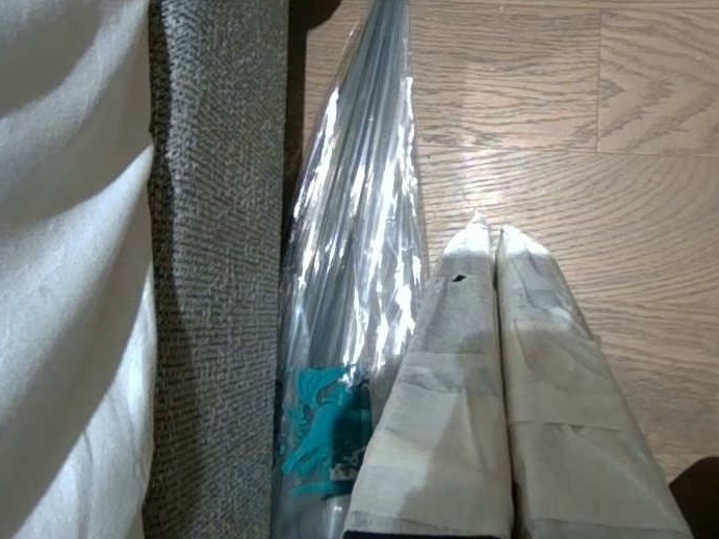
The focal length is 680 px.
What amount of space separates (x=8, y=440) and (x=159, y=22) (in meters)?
0.189

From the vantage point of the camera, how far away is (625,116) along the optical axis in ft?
1.949

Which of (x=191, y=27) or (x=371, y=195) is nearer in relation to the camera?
(x=191, y=27)

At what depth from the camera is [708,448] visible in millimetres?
577

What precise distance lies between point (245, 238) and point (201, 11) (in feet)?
0.425

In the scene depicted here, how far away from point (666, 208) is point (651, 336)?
0.380 ft

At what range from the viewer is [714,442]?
0.576 meters

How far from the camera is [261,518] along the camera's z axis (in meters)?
0.461

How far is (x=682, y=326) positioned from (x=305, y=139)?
37.8 centimetres

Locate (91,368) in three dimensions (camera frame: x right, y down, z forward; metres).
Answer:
(-0.092, 0.035, 0.245)

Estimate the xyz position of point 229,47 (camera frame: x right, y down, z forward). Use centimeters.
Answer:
(-6.8, -11.8, 37.1)

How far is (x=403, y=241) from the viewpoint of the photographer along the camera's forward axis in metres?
0.573

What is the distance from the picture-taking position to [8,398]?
0.657ft

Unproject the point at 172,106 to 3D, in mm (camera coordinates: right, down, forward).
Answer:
(-82, -72, 312)

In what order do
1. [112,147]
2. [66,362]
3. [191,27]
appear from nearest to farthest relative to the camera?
[66,362]
[112,147]
[191,27]

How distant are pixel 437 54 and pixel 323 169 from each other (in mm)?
154

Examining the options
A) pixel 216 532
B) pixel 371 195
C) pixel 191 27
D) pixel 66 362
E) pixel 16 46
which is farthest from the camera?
pixel 371 195

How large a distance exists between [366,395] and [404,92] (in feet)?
0.878

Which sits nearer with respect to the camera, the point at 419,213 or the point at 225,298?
the point at 225,298

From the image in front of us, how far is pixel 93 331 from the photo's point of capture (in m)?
0.243

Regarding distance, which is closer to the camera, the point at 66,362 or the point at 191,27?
the point at 66,362

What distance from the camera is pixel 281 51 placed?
0.493 m

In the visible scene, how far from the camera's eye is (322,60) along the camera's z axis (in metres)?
0.633
